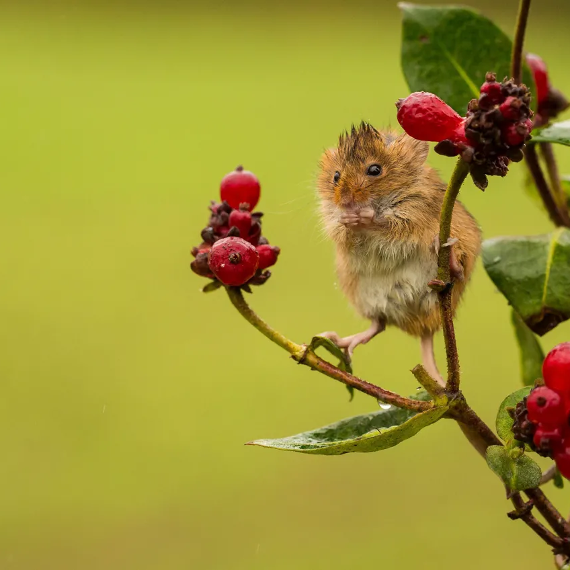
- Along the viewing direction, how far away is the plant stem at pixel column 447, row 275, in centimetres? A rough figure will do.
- About 29 centimetres.
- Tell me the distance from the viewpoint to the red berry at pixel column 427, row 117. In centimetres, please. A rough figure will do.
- About 28 centimetres.
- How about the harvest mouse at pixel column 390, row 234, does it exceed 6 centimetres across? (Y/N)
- N.
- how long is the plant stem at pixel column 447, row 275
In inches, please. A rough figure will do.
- About 2 inches.
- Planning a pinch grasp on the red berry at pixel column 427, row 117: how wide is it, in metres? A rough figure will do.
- About 0.01 metres.
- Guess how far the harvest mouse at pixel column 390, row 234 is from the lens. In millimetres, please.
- About 359 millimetres.
